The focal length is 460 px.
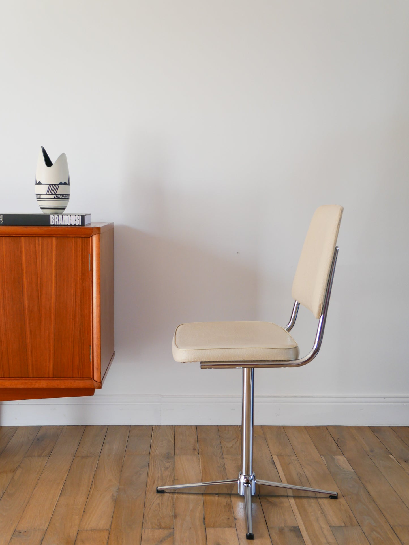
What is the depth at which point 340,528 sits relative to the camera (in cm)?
147

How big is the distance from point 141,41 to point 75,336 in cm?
130

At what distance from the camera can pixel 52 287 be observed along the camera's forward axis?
170 cm

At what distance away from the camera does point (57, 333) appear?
1.72m

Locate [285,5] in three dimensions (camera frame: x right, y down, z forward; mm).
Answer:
(354, -1168, 2020)

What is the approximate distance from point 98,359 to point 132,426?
60 cm

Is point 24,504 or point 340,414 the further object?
point 340,414

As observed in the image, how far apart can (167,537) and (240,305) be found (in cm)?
104

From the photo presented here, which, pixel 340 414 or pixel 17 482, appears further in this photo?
pixel 340 414

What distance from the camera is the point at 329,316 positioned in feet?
7.27

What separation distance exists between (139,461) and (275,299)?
93 centimetres

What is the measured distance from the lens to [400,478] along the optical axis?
1.77 metres

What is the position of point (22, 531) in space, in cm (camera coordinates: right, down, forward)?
(-57, 81, 144)

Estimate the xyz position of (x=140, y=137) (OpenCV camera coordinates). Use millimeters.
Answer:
(-288, -609, 2082)

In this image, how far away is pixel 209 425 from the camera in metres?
2.20

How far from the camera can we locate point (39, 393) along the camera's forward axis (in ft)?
5.87

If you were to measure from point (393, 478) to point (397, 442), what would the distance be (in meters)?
0.33

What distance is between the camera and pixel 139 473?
1.78 meters

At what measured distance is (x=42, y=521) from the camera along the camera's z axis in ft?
4.88

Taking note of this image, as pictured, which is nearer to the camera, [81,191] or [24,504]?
[24,504]

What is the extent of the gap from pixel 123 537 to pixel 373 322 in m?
1.45
